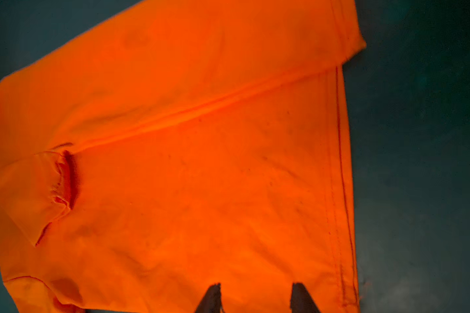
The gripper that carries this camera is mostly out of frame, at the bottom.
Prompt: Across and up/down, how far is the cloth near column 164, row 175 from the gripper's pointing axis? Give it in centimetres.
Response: Left by 9.4 centimetres, down by 2.5 centimetres.

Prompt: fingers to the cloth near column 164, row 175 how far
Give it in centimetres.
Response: 18.4 centimetres.

